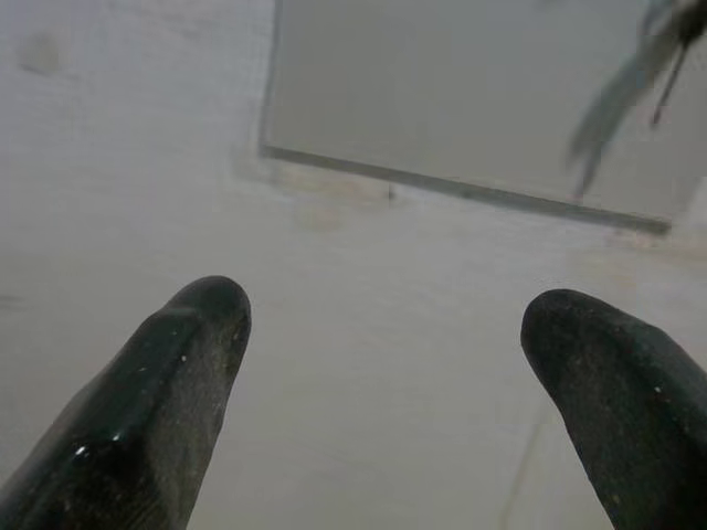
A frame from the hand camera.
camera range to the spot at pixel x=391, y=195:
0.314m.
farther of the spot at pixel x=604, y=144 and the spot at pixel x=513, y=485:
The spot at pixel x=513, y=485.
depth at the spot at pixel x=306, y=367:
0.377m.
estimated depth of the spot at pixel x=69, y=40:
0.279m.
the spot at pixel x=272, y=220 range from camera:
0.324m.
